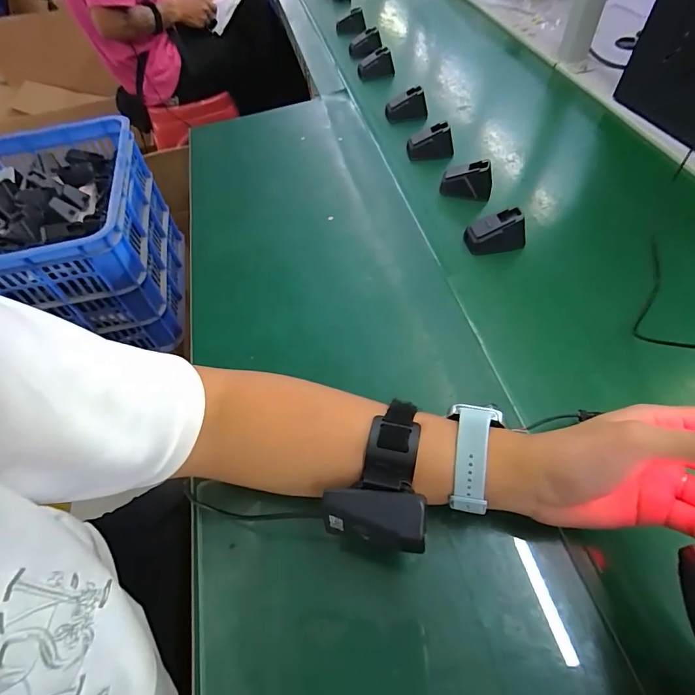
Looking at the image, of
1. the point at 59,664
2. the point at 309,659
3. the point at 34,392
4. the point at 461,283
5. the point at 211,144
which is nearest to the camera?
the point at 34,392

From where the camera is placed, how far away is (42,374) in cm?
21.1

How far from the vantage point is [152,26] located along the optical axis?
118.2 centimetres

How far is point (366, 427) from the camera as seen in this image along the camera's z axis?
293 millimetres

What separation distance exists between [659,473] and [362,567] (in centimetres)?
48.0

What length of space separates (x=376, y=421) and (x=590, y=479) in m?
0.14

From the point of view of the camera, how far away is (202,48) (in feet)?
4.31

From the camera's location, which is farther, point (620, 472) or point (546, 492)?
point (546, 492)

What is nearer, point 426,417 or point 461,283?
point 426,417

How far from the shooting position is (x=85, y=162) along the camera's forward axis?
2.766 ft

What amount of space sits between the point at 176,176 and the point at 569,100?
906 mm

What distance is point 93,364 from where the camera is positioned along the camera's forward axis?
0.24m

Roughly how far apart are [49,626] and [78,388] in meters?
0.14

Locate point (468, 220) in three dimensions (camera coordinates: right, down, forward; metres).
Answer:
(0.160, -0.167, 0.536)

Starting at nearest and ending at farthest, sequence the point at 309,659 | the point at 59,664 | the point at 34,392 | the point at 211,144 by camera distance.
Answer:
the point at 34,392 → the point at 59,664 → the point at 309,659 → the point at 211,144

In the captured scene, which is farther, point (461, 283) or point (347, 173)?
point (347, 173)

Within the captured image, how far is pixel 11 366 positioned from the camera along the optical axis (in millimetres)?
198

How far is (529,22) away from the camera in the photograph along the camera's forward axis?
2.959 ft

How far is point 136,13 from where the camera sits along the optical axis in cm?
114.3

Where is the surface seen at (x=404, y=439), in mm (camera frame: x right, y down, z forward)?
(40, 64, 282)

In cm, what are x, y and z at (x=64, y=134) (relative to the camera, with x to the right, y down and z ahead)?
(-58.5, -44.1, 84.4)

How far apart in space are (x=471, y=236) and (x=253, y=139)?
0.41 m

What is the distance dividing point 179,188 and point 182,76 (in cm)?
52.8
